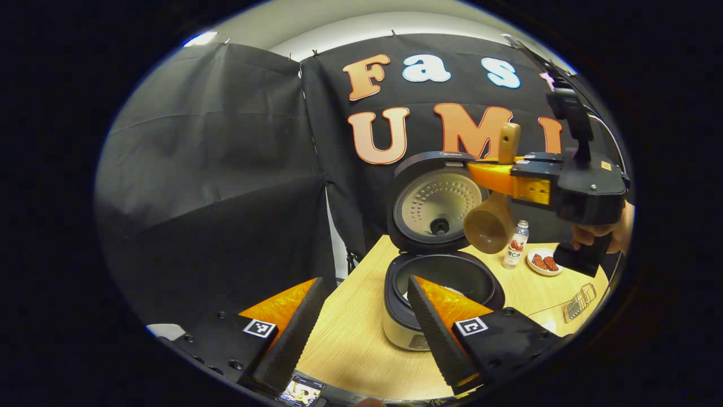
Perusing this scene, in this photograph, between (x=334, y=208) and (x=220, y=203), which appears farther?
(x=334, y=208)

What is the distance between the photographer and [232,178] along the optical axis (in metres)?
0.528

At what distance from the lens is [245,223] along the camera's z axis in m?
0.585

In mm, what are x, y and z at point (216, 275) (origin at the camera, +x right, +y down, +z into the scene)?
(-534, 288, 460)

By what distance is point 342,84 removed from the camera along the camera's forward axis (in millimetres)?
804

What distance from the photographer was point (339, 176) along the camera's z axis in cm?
105.5

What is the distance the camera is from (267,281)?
0.696 metres

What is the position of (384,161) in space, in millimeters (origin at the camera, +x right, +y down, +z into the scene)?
(117, -256, 869)

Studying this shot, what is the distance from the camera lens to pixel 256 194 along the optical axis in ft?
2.048

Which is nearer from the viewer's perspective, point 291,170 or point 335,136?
point 291,170

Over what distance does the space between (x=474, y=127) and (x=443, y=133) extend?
14.8 centimetres

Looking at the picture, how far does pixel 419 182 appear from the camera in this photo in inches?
11.99

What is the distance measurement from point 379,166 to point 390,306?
770mm

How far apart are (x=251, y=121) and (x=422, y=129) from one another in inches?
29.70

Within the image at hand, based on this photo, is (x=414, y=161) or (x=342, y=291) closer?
(x=414, y=161)

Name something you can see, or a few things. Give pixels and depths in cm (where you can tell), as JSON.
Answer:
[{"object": "dark inner pot", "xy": [457, 273], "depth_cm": 35.8}, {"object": "rice cooker", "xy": [407, 330], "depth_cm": 20.9}, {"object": "wooden spoon", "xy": [488, 223]}, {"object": "small bottle", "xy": [517, 245]}, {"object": "wire holder", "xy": [579, 302]}, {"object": "phone", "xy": [300, 392]}]

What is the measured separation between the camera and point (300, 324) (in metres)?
0.081

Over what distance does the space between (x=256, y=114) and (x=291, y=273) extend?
91.3cm
